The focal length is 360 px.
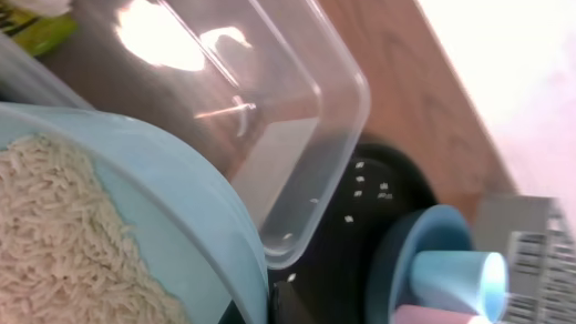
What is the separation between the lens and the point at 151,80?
23.5cm

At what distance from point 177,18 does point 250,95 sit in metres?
0.08

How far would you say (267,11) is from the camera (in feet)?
0.73

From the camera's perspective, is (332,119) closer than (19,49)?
No

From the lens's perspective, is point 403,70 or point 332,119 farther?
point 403,70

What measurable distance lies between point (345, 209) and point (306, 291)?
0.09 metres

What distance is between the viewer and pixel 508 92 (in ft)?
1.85

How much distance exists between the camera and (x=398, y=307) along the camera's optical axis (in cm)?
41.6

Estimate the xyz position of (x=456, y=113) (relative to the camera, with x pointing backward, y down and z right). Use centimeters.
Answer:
(-57.2, -7.4, 26.0)

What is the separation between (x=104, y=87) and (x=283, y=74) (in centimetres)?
12.0

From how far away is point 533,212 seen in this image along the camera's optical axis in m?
0.56

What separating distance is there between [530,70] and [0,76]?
59.7 cm

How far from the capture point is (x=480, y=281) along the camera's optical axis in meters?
0.37

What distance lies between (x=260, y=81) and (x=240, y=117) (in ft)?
0.11

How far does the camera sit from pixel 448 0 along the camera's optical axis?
480 millimetres

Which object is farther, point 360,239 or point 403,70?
point 403,70

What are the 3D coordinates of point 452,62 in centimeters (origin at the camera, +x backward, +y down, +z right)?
(-56.0, -14.9, 24.7)

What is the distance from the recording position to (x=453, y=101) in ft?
1.85

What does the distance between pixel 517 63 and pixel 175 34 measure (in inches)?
18.95

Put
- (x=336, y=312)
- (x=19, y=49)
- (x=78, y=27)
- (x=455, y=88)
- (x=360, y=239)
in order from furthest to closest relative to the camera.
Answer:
(x=455, y=88) → (x=360, y=239) → (x=336, y=312) → (x=78, y=27) → (x=19, y=49)

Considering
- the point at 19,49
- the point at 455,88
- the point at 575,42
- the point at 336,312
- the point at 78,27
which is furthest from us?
the point at 455,88

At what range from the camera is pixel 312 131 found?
9.66 inches

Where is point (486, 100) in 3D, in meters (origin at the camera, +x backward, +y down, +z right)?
(-0.592, -0.097, 0.315)
